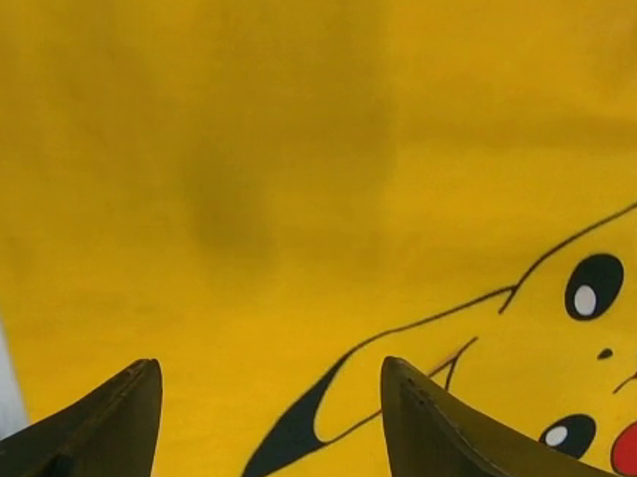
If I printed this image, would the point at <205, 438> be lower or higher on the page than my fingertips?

Lower.

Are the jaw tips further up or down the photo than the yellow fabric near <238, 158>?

Down.

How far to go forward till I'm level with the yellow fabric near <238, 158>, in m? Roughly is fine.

Approximately 0.07 meters.

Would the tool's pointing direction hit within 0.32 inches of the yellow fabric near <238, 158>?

No.

